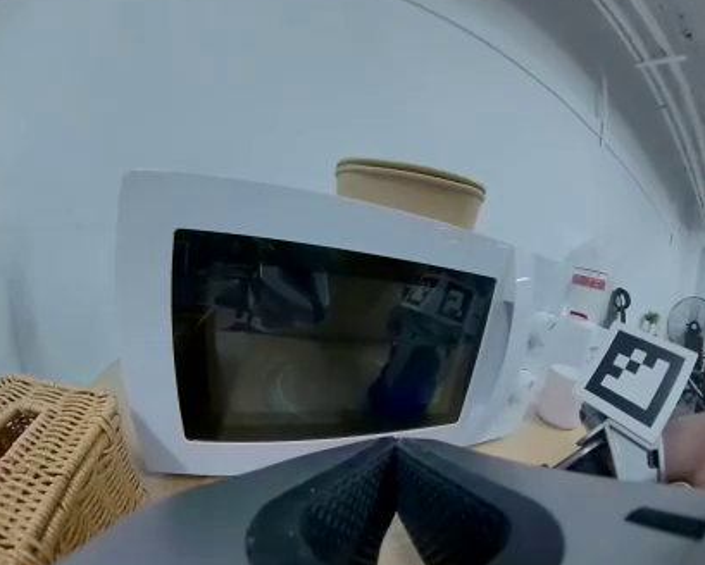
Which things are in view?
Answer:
In view are a microwave, a tan container, a wicker basket, a black-and-white marker, a fan and the gripper's fingers.
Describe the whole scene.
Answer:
A white microwave with a dark window stands against a pale wall, with a tan round container on top and a woven basket to its left. Dark gripper fingers reach in from the bottom edge. On the right are a black-and-white square marker, part of a hand, and a fan in the background.
What's the 3D distance point (616,447) to point (335,209)?
Answer:
241 mm
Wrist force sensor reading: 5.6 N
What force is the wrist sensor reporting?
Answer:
The wrist sensor is reporting a force of 5.6 N.
point (609,216) vs point (335,209), which is further away
Answer:
Point (609,216)
checking depth order, point (223,126) or point (205,438) nearer the camera?
Answer:
Point (205,438)
Estimate the distance from the camera to the microwave door at (324,329).
Answer:
200 mm
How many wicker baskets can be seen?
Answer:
One wicker basket.
